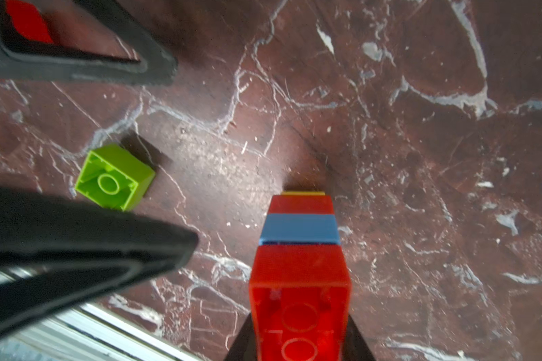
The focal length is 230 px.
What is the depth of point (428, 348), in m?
0.235
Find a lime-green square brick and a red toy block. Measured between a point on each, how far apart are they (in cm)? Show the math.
Lime-green square brick: at (116, 177), depth ≈ 14.7 cm
Red toy block: at (300, 284), depth ≈ 7.0 cm
Offset across the image ≈ 12.2 cm
Depth offset = 14.7 - 7.0 = 7.7 cm
Distance = √(offset across the image² + depth offset²) = √(12.2² + 7.7²) = 14.4 cm
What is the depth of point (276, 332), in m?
0.080
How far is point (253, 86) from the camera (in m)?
0.143
